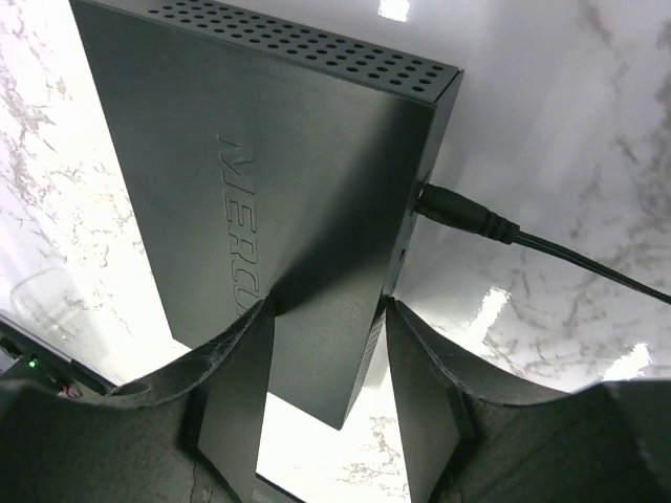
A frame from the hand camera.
Give me the fingertip distance to the black power lead.
A: 3.4 cm
B: 6.2 cm
B

